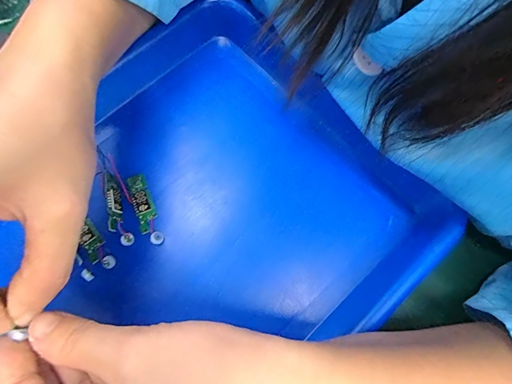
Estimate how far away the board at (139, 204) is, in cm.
22.4
